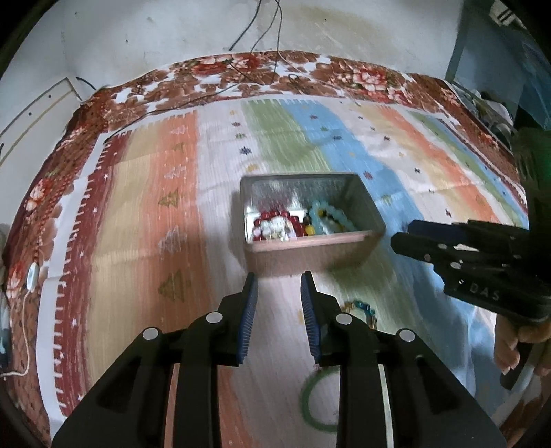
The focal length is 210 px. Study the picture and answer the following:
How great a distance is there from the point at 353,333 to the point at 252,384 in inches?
5.97

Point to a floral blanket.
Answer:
[241, 76]

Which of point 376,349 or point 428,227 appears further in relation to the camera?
point 428,227

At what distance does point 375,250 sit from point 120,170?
1.568 feet

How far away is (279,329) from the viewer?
196 mm

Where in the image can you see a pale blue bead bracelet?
[331, 217]

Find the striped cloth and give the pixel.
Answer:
(155, 214)

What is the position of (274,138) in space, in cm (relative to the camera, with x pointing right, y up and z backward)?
(-0.8, 18.0, -39.9)

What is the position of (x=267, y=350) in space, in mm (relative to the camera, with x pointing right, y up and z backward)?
(-12, -120, -182)

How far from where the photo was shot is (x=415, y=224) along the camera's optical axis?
17.2cm

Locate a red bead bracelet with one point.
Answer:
[295,225]

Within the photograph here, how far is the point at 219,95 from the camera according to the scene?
0.522 meters

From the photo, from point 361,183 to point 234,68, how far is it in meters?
0.768

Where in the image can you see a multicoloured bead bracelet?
(363,308)

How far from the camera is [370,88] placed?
68.7 cm

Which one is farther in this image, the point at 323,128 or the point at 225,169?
the point at 323,128

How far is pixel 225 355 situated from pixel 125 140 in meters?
0.558

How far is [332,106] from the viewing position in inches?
20.65

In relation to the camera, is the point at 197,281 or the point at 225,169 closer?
the point at 197,281

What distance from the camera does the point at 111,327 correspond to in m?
0.170

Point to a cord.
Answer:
(32, 276)

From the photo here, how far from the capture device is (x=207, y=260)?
23.7 centimetres

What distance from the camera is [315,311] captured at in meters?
0.084
